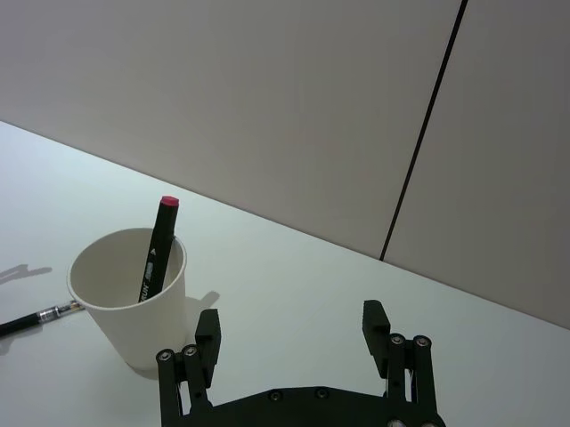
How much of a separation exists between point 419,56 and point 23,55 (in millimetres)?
616

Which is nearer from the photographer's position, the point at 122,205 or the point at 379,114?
the point at 379,114

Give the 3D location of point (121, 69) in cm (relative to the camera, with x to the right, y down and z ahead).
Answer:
(-22.1, -19.8, 47.8)

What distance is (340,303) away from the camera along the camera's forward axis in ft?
1.307

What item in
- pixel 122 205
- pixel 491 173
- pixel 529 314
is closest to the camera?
pixel 491 173

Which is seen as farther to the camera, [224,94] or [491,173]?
[224,94]

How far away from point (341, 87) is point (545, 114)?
0.565 ft

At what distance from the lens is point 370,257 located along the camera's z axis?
45.4cm

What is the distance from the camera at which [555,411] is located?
0.313 m

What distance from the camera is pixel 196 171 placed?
1.717ft

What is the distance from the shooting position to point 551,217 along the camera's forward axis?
0.320 meters

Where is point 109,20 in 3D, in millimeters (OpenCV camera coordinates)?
(-219, -244, 439)

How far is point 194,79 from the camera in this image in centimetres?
42.8

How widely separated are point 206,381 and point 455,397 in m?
0.276

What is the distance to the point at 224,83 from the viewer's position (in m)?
0.408

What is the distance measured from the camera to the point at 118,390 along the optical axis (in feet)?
1.034

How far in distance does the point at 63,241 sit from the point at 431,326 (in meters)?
0.468

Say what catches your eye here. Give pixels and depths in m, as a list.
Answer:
- cup (129, 294): 0.338 m
